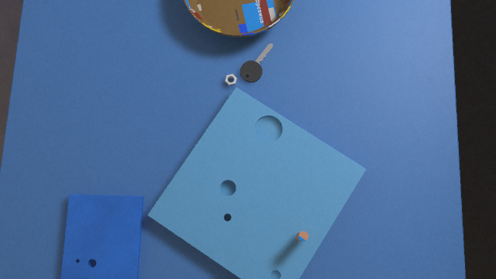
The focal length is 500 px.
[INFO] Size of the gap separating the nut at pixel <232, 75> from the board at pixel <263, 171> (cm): 0.7
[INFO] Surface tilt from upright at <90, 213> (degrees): 90
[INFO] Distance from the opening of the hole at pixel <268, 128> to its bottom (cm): 0.6
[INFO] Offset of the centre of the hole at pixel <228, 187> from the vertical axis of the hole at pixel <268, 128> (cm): 8.7
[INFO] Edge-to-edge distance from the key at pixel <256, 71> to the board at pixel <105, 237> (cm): 19.1
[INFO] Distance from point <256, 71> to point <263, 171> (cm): 13.0
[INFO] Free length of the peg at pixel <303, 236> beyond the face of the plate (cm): 3.5
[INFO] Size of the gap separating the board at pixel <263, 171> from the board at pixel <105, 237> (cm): 0.9
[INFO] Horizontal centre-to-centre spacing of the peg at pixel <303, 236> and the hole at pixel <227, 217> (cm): 8.7
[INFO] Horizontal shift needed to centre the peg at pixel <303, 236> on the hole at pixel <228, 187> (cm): 10.2
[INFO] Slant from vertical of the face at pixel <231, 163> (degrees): 90
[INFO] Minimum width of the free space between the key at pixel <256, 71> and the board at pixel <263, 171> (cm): 1.7
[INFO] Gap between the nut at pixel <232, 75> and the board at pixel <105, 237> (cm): 17.3
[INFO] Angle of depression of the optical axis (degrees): 78
